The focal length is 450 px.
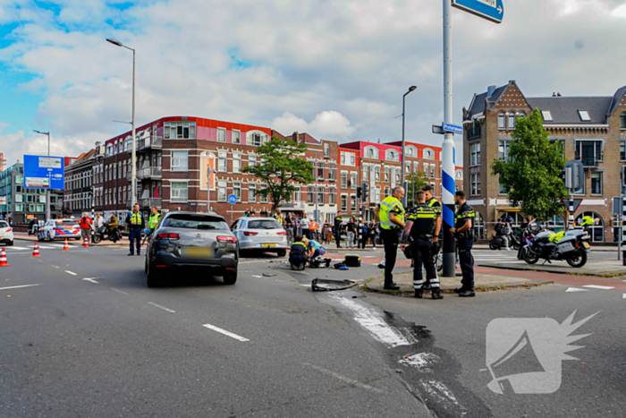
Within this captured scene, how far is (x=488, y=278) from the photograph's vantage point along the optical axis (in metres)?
9.62

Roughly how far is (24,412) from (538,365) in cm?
420

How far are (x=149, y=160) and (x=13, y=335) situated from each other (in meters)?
52.5

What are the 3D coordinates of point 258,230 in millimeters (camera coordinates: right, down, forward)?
(-1965, 767, 16125)

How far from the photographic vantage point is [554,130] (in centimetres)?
4350

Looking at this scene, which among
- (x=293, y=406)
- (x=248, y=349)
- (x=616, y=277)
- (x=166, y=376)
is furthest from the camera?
(x=616, y=277)

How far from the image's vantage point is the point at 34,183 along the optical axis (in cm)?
4584

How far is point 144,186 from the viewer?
55.6m

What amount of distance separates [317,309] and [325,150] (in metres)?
58.9

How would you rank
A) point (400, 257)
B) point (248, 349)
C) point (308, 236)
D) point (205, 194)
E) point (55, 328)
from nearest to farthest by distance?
point (248, 349), point (55, 328), point (400, 257), point (308, 236), point (205, 194)

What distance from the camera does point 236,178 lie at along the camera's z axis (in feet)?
182

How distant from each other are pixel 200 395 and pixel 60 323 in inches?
132

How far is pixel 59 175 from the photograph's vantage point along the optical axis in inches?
1849

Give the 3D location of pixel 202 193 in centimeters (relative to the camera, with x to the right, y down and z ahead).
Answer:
(-1271, -175, 5194)

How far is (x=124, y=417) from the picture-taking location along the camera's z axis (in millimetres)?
3098

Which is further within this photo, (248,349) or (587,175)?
(587,175)

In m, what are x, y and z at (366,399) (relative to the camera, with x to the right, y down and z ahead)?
(0.40, 1.42, 3.37)

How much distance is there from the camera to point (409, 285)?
8.69 metres

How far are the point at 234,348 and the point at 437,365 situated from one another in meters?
2.02

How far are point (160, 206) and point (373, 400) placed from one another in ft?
170

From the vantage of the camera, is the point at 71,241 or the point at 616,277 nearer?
the point at 616,277

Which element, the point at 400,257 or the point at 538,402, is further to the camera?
the point at 400,257

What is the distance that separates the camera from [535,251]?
13.3 m
